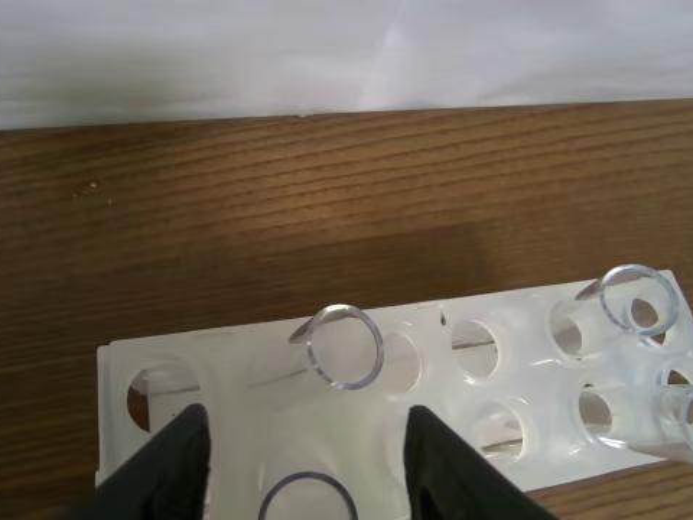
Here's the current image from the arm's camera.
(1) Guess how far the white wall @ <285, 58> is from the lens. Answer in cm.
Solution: The white wall @ <285, 58> sits about 22.4 cm away.
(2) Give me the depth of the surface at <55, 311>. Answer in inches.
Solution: Maybe 7.6 in.
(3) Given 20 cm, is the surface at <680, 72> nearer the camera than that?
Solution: no
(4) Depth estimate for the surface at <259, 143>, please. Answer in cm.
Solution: Depth: 24.9 cm.
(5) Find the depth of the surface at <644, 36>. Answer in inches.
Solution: Maybe 10.8 in.
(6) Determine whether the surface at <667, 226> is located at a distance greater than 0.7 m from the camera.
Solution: no
